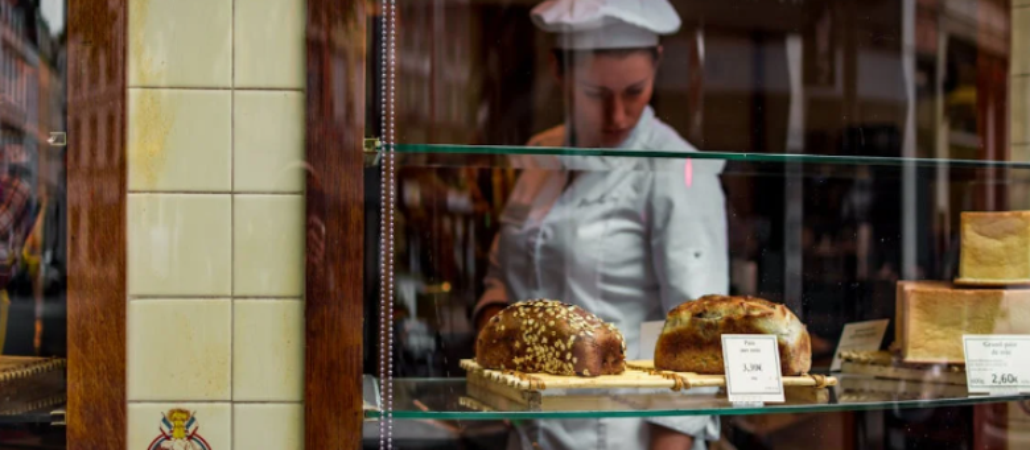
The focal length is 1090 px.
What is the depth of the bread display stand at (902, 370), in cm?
170.7
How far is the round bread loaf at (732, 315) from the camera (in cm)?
156.1
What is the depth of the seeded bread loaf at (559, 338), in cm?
154.4
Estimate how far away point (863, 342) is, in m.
1.849
